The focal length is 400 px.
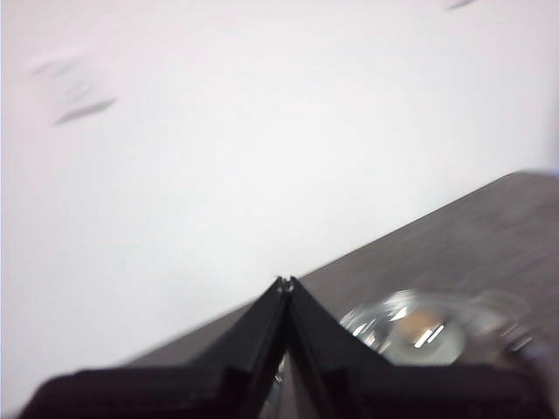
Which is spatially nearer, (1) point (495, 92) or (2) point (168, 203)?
(2) point (168, 203)

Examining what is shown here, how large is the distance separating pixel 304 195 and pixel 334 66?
0.271m

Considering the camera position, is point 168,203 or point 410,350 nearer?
point 410,350

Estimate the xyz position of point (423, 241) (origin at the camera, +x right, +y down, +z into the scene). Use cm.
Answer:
(32.4, 7.4, 94.0)

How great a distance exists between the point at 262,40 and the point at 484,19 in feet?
1.737

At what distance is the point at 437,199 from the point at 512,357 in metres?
0.603

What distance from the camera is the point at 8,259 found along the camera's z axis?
0.668 m

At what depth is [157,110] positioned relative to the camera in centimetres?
70.0

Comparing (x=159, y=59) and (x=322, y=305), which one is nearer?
(x=159, y=59)

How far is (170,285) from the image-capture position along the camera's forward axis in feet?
2.575

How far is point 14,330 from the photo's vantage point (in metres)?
0.705

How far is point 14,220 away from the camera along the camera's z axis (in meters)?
0.657

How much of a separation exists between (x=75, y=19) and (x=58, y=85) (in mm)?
103

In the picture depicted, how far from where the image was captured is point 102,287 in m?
0.735

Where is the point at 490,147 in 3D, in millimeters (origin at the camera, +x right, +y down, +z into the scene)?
(513, -156, 1001)

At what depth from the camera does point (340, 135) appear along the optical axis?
849 mm

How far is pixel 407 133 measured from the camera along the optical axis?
0.905 metres

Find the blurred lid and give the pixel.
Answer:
(411, 326)
